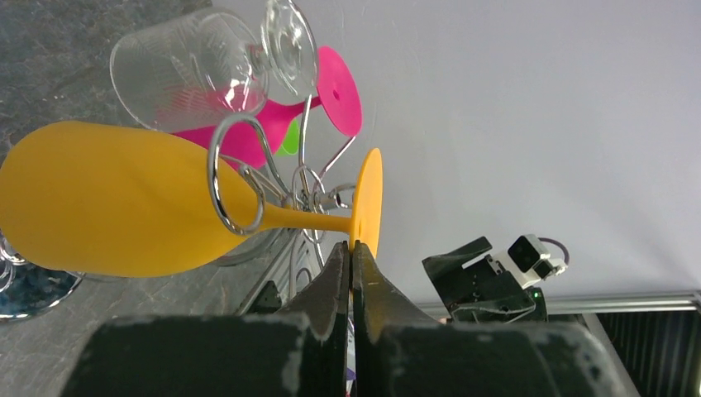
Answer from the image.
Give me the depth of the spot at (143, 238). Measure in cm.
Maybe 16.1 cm.
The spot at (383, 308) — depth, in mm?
It's roughly 78 mm from the lens.
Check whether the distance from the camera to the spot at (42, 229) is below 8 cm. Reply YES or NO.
NO
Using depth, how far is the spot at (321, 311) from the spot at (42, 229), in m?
Best guess: 0.157 m.
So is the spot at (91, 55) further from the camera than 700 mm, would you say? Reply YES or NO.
NO
